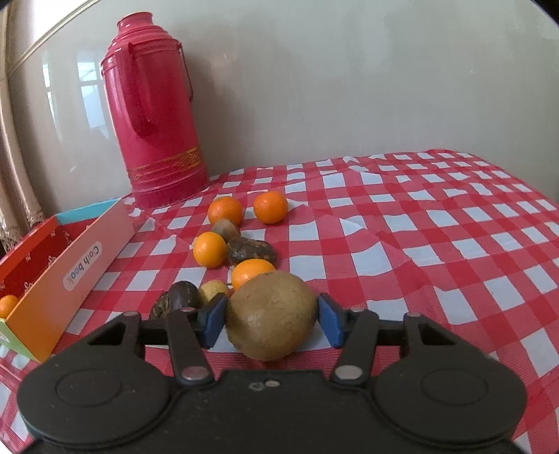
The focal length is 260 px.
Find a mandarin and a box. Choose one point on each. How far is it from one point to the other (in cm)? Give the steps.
Mandarin: pixel (270, 205), depth ≈ 28.3 cm
Box: pixel (55, 267), depth ≈ 18.3 cm
Difference in the image plane ≈ 21.6 cm
Depth difference = 28.3 − 18.3 = 10.0 cm
Total distance = √(difference in the image plane² + depth difference²) = √(21.6² + 10.0²) = 23.8 cm
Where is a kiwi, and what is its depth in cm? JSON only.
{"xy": [270, 317], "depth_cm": 12.1}
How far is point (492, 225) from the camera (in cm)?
21.7
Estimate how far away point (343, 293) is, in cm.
18.5
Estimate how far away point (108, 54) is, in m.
0.283
